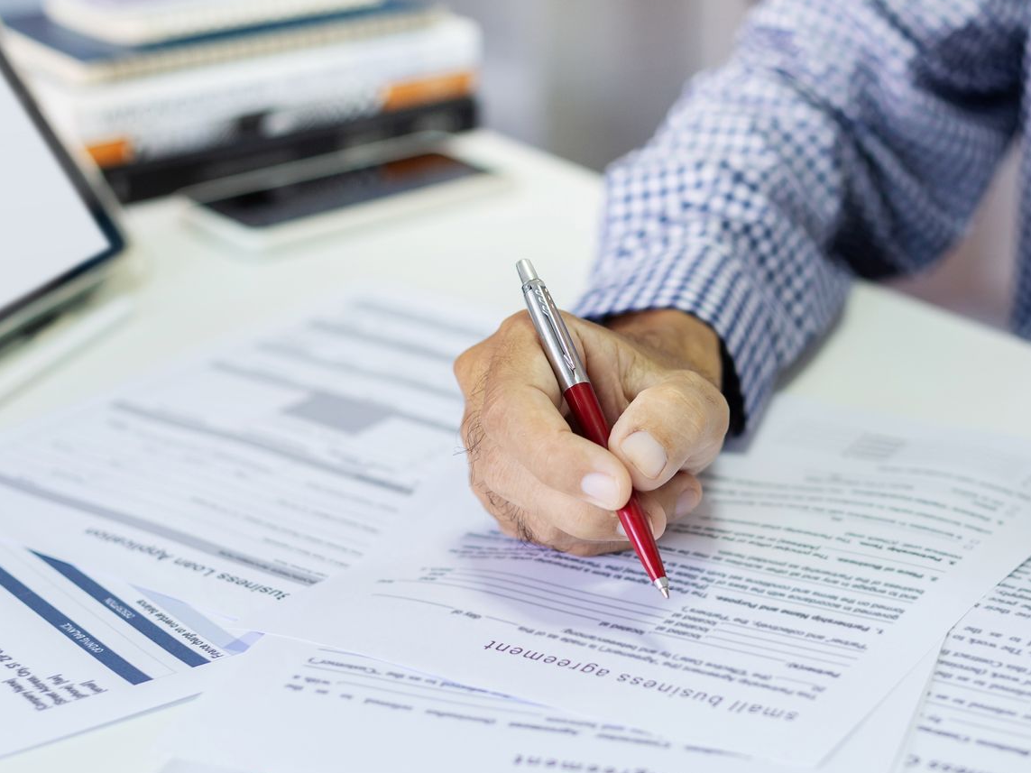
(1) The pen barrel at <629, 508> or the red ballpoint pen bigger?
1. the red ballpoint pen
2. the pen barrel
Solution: 1
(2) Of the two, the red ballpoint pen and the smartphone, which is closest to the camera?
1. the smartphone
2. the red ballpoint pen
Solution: 2
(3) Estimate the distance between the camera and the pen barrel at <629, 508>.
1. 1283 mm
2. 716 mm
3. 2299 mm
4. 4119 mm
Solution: 2
